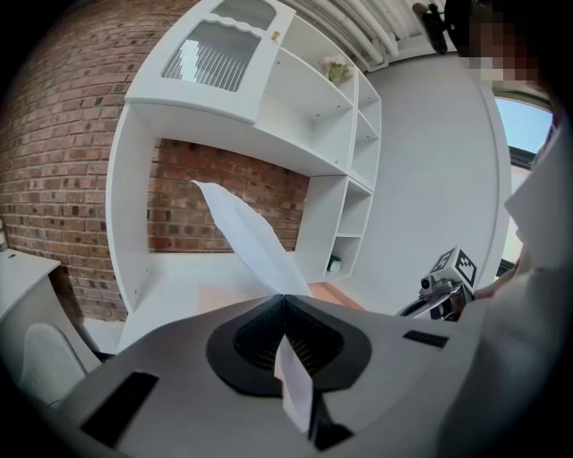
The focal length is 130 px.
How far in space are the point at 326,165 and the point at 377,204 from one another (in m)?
0.427

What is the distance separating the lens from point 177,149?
405 mm

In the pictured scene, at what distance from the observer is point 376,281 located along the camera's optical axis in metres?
0.626

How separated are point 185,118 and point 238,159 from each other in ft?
1.089

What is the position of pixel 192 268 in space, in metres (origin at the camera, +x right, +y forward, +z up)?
(-0.380, 0.480, -0.167)

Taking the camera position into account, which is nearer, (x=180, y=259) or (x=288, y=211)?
(x=180, y=259)

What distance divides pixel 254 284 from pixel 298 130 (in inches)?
30.11

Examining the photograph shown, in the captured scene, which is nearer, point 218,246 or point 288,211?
point 218,246

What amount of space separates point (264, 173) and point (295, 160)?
0.215 metres

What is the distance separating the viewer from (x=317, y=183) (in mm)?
640

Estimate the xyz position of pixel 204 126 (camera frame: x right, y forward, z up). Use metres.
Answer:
(-0.208, 0.271, 0.265)

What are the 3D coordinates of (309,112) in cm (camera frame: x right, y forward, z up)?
(12.4, 54.9, 58.4)

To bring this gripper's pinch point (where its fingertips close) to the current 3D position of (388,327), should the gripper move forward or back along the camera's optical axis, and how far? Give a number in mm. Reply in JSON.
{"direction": "back", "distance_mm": 65}

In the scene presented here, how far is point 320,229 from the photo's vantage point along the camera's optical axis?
2.005 ft

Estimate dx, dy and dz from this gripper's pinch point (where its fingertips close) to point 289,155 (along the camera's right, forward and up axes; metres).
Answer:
(0.009, 0.317, 0.303)

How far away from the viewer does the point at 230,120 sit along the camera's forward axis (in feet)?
0.802

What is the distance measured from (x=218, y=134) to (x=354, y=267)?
895 mm

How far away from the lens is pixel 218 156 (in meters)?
0.498

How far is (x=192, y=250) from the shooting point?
53.8cm

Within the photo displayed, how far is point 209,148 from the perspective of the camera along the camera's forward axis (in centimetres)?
47.1

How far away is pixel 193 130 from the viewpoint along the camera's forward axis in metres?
0.287

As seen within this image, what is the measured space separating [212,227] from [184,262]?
0.627ft

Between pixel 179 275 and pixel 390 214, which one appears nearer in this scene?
pixel 179 275

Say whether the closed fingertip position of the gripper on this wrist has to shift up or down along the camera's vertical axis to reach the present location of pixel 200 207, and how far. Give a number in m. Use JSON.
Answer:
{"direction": "up", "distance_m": 0.144}

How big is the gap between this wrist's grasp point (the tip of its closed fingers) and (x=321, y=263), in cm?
52.1

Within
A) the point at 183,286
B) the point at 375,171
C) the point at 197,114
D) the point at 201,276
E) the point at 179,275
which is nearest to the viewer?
the point at 197,114

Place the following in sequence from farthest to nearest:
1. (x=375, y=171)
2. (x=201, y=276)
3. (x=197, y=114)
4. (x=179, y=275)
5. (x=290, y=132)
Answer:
(x=375, y=171) → (x=290, y=132) → (x=201, y=276) → (x=179, y=275) → (x=197, y=114)
